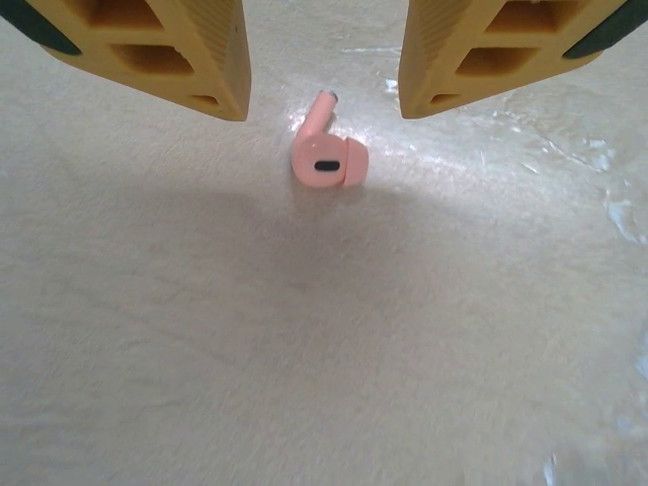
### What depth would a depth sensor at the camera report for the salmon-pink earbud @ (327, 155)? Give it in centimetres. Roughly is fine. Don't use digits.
Eleven centimetres

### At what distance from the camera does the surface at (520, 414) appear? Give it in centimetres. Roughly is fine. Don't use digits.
Ten centimetres

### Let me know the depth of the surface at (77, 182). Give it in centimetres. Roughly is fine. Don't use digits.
Twelve centimetres

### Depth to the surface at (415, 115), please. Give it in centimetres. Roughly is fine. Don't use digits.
Nine centimetres

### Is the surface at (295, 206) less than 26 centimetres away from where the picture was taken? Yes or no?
Yes

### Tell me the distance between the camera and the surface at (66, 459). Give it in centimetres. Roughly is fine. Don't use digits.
Ten centimetres

